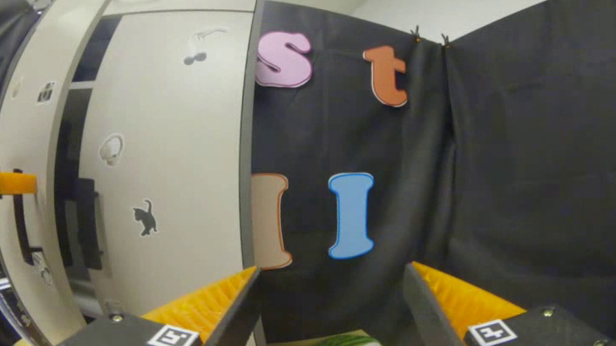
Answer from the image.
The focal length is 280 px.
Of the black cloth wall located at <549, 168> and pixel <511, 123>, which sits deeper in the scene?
pixel <511, 123>
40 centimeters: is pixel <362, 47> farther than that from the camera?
Yes
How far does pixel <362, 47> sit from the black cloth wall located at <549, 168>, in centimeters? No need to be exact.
Looks like 77 centimeters.
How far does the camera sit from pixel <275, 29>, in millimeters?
Roughly 794 millimeters from the viewpoint.
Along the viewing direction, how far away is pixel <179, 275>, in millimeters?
Roughly 335 millimeters.
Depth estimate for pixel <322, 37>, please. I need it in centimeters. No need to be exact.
It's 83 centimeters away.
